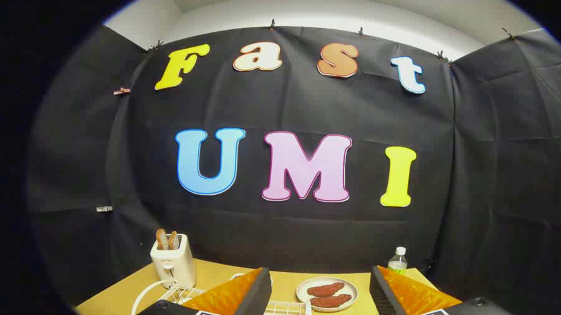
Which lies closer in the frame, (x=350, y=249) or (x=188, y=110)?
(x=350, y=249)

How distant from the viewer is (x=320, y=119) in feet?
2.73

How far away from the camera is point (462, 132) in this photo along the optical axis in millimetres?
759

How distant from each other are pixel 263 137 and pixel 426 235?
945mm

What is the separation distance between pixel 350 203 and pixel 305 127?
0.41 metres

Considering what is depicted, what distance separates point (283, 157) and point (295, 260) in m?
0.50

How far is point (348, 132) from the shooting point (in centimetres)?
82.1

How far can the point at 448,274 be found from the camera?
60.7 centimetres

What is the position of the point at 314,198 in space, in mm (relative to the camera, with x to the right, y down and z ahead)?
(134, 187, 793)

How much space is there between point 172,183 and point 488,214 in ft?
4.79

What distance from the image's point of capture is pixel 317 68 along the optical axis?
86.8 centimetres

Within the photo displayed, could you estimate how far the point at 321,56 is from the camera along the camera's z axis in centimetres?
87.7

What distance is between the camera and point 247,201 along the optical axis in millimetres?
806

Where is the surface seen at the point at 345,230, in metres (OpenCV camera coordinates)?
(0.266, 0.346, 0.769)

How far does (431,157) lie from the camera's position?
79.1 centimetres

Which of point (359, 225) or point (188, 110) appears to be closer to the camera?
point (359, 225)
